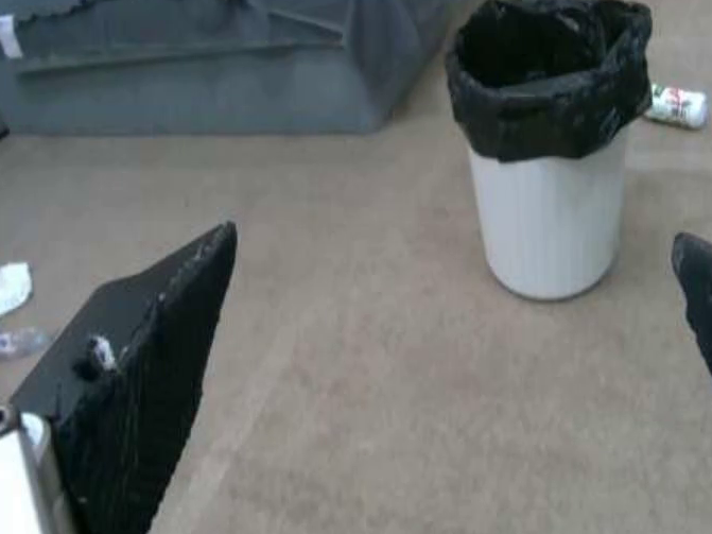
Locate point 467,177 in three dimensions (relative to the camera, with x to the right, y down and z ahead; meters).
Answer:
(0.212, -0.126, 0.968)

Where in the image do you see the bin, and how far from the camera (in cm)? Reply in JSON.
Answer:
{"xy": [549, 217], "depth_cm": 64.7}

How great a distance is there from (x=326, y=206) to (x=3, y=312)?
2.208 ft

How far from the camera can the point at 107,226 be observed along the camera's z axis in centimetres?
122.4

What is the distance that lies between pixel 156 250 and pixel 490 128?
2.467 feet

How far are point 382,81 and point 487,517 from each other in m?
0.76

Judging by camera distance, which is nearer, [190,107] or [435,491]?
[435,491]

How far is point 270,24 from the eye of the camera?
1123 mm

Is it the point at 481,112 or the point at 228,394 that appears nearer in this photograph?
the point at 481,112

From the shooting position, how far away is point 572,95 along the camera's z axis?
0.55 meters

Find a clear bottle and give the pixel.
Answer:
(12, 343)

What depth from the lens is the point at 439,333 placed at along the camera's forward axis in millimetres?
735

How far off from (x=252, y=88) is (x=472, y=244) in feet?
2.21

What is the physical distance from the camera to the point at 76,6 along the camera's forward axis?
4.418 feet

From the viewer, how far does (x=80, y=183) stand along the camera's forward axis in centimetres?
143.3

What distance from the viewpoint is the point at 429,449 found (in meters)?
0.62

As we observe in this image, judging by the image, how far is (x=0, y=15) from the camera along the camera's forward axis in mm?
1652

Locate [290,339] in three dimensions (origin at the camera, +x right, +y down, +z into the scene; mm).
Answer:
(-99, 84, 816)

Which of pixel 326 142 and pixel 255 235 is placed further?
pixel 326 142
